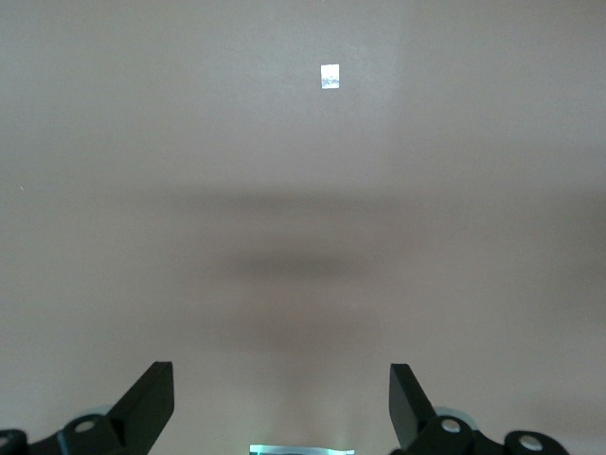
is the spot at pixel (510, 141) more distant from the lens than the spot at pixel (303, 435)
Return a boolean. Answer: false
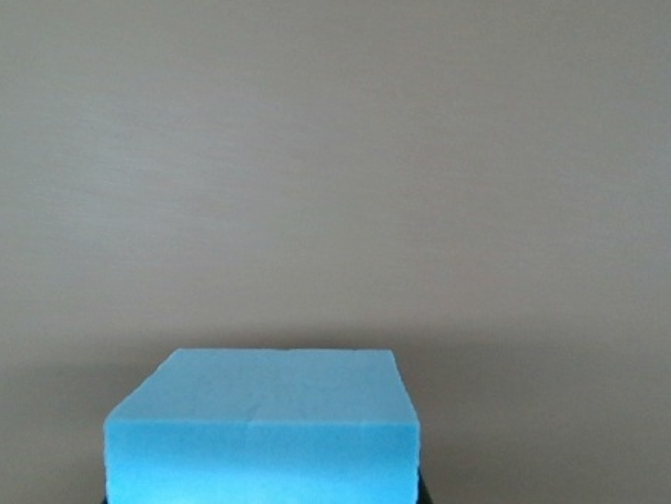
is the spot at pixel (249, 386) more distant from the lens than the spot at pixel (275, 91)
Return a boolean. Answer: false
